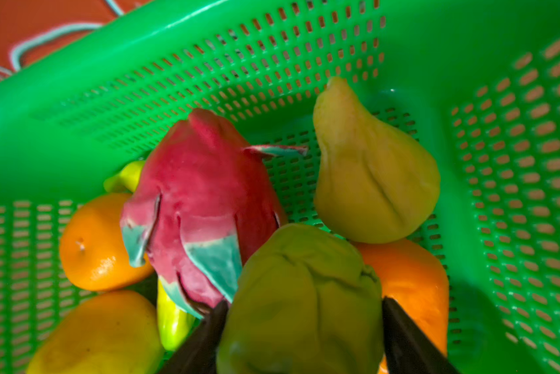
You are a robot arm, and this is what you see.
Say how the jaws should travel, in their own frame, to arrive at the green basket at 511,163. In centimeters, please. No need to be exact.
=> The green basket at 511,163 is 10 cm right, 5 cm up and 4 cm forward.
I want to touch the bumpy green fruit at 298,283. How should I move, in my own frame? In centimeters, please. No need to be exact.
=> Go 0 cm left, 3 cm up and 1 cm back.
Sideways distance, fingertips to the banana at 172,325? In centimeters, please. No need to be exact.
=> 11 cm left, roughly.
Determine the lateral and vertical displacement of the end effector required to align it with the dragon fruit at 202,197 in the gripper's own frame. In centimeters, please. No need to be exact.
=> To center the dragon fruit at 202,197 on the tool axis, the gripper moves 5 cm left and 3 cm up.
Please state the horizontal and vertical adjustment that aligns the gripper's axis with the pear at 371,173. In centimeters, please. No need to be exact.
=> To line the gripper up with the pear at 371,173 in its own frame, it should move 3 cm right and 4 cm up.
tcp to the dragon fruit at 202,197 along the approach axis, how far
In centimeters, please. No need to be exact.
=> Looks like 3 cm.
